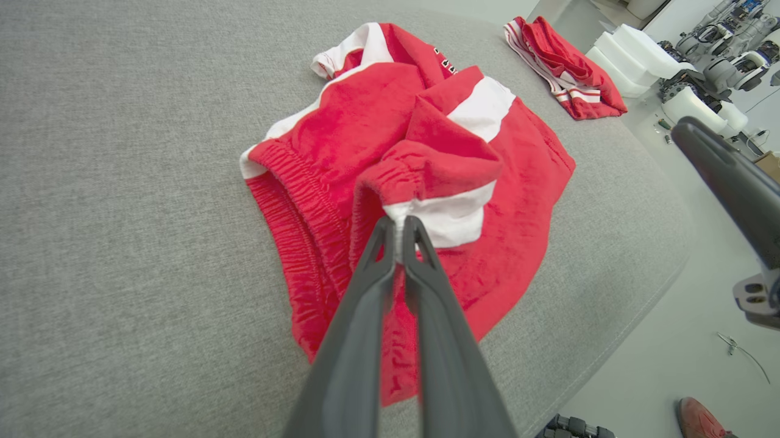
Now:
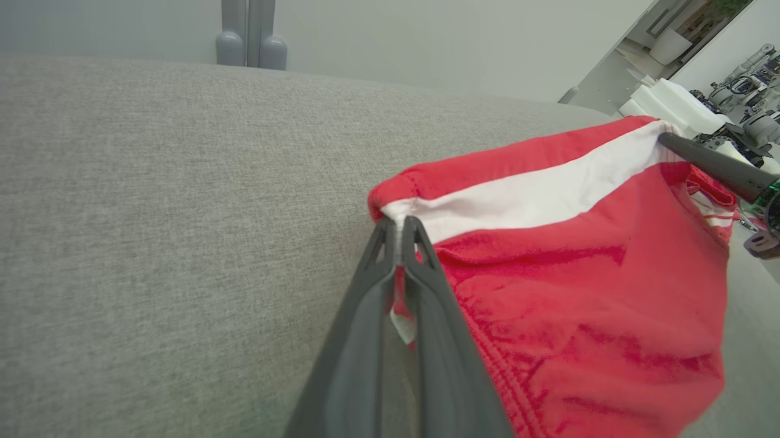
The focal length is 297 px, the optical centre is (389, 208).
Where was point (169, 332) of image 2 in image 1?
[94, 65]
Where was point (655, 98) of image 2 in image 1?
[617, 44]
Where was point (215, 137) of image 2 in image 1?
out of view
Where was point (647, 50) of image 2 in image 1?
[624, 3]
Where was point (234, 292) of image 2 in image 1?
[136, 56]
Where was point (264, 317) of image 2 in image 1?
[153, 68]
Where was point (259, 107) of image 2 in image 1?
out of view
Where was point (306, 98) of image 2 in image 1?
out of view
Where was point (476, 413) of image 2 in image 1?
on the gripper
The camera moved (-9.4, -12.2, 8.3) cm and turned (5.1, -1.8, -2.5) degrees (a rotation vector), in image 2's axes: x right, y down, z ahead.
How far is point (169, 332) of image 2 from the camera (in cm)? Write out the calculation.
Same point in image 1: (94, 65)
Lens distortion: too large to triangulate
Depth ≈ 10.0 cm
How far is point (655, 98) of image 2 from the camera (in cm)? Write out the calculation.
Same point in image 1: (617, 44)
Lens distortion: too large to triangulate
Depth ≈ 162.6 cm
